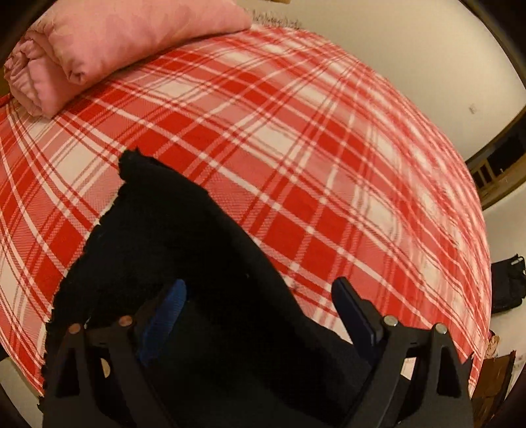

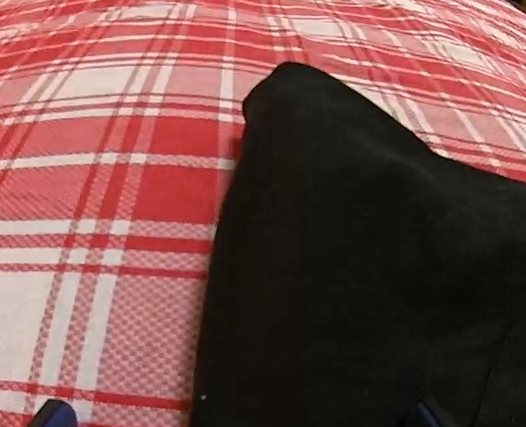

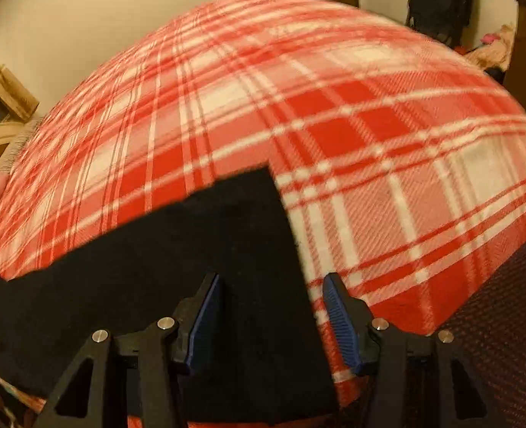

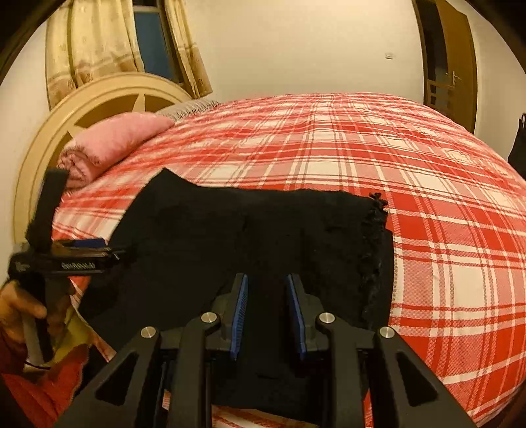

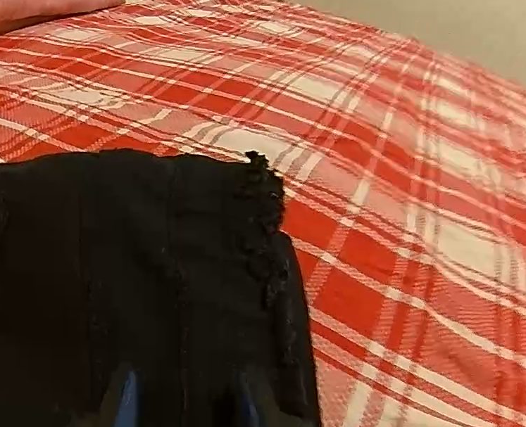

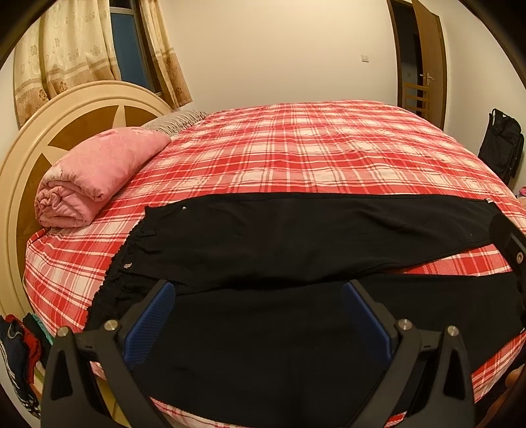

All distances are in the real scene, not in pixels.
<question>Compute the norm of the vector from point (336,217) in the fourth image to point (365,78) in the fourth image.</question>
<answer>94.0 inches</answer>
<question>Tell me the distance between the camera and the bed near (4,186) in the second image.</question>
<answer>6.3 inches</answer>
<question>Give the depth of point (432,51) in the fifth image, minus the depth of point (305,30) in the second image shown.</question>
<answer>27.8 inches</answer>
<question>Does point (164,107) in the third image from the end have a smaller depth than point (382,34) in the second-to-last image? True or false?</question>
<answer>false</answer>
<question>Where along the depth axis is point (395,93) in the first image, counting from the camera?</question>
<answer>23.1 inches</answer>
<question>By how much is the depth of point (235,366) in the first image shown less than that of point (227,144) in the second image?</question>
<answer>3.4 inches</answer>
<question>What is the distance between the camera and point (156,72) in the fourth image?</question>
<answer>47.9 inches</answer>
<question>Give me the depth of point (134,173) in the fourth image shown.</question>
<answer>18.3 inches</answer>
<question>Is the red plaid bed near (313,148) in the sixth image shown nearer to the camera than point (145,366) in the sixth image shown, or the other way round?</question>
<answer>point (145,366) in the sixth image shown</answer>
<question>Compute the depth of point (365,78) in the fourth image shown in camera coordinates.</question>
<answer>61.5 inches</answer>
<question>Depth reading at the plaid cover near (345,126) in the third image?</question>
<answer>6.0 inches</answer>
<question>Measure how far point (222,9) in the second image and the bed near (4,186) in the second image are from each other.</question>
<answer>12.0 inches</answer>
